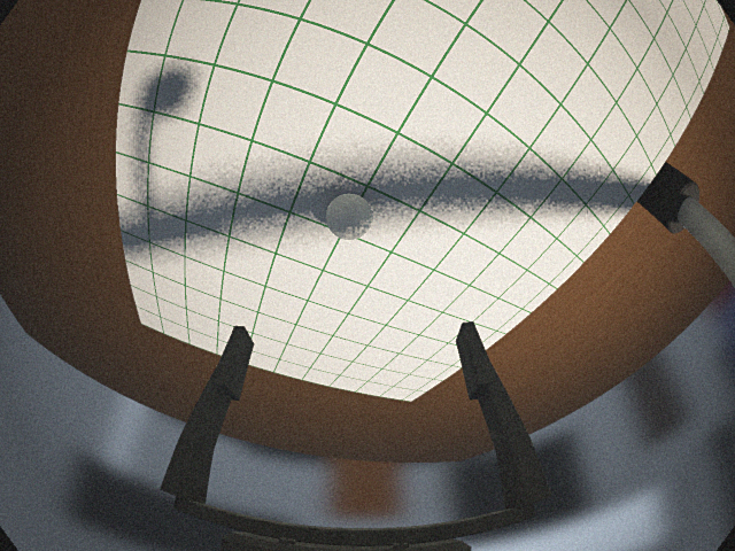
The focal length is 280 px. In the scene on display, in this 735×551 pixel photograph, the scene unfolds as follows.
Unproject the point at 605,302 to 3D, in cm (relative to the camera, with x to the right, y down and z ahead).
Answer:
(154.6, 17.5, 132.1)

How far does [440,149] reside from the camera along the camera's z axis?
0.210m

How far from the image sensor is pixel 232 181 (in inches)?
8.86

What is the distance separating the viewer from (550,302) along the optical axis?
1293mm

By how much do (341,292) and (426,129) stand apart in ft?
0.658

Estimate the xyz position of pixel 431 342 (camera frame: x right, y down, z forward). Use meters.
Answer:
(0.095, 0.100, 0.395)

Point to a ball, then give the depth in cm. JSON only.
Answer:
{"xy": [349, 216], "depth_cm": 21.2}

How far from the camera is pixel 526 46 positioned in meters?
0.140

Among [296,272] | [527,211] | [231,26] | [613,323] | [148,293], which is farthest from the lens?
[613,323]

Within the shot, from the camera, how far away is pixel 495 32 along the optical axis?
137 millimetres

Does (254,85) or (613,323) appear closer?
(254,85)

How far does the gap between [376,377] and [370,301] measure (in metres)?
0.201

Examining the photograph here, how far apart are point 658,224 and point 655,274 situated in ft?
1.711

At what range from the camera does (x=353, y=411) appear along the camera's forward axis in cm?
223.5

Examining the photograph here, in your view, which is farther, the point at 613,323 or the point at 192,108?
the point at 613,323

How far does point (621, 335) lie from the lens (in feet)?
5.386

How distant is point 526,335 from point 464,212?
1596 millimetres

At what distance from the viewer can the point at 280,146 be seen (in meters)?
0.206
